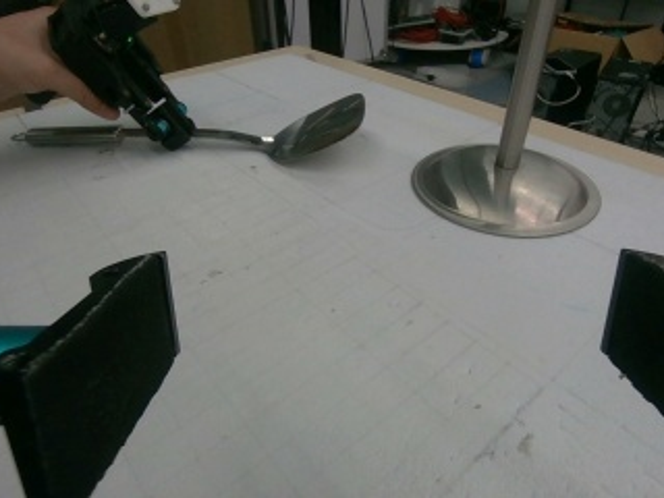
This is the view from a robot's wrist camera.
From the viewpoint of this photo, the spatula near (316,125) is 39.3 centimetres away.
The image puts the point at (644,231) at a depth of 31.0 centimetres.
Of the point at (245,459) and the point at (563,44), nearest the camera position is the point at (245,459).
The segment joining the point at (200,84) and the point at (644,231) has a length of 53.1 centimetres.
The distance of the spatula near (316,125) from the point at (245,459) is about 28.3 centimetres.
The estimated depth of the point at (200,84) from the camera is 60.0 centimetres.
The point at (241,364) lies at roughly 23.2 centimetres from the camera.
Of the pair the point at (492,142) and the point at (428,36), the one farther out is the point at (428,36).
